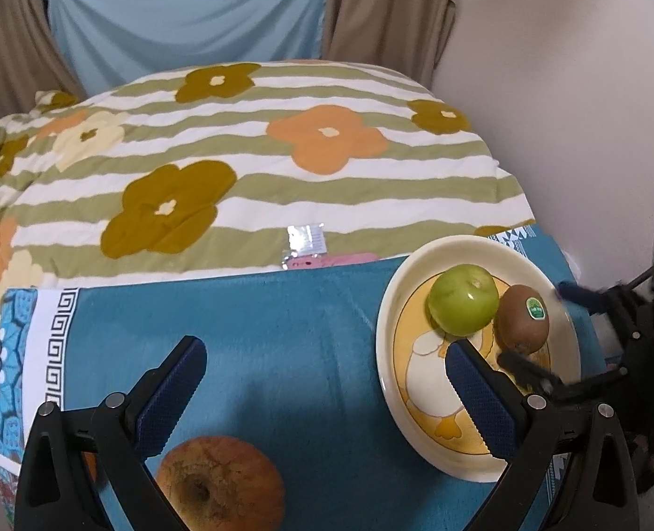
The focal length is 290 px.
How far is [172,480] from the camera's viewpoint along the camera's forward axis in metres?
0.10

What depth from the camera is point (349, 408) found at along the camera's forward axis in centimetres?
18.1

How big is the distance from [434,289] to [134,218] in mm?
542

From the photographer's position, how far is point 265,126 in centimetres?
63.5

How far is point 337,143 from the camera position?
63.2cm

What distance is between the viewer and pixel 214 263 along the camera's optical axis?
424 mm

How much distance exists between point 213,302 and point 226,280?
0.88 inches

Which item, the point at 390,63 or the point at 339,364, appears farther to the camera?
the point at 390,63

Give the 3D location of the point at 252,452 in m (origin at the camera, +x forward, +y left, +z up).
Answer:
(0.122, 0.038, -0.096)

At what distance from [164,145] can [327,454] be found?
28.13 inches

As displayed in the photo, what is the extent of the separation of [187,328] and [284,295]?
0.08 meters

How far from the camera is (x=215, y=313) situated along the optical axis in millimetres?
208

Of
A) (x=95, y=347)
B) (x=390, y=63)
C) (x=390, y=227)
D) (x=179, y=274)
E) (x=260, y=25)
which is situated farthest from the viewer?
(x=390, y=63)

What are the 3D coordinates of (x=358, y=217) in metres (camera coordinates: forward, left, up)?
(0.532, -0.059, 0.090)

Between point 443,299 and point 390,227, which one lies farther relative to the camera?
point 390,227

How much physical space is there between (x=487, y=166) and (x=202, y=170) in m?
0.67

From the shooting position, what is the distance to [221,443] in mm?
119

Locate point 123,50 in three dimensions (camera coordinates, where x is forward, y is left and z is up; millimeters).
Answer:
(773, 928, 964)

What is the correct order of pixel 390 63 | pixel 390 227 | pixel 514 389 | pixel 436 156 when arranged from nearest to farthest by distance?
pixel 514 389
pixel 390 227
pixel 436 156
pixel 390 63

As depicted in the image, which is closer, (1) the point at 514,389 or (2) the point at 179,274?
(1) the point at 514,389

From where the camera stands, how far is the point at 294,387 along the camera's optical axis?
0.18m

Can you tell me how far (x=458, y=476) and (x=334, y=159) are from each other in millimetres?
601

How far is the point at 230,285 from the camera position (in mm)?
224
